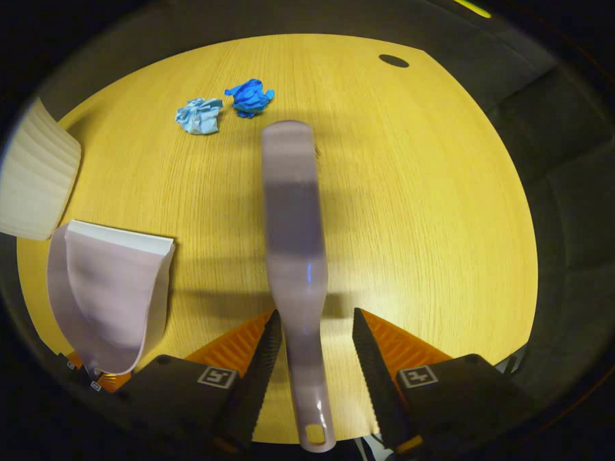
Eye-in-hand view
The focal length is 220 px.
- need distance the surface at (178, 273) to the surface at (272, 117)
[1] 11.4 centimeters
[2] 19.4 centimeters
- [2] 19.4 centimeters
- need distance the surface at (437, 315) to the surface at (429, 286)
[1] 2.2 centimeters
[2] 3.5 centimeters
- [2] 3.5 centimeters
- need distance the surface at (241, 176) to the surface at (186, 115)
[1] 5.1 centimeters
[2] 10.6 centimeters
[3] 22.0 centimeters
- [2] 10.6 centimeters
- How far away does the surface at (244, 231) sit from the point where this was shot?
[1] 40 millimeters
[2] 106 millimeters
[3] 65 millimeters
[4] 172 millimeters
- [4] 172 millimeters
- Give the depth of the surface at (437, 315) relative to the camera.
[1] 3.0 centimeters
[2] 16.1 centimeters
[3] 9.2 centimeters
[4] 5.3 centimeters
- [2] 16.1 centimeters
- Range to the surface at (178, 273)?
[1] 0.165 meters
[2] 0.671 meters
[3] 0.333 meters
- [1] 0.165 meters
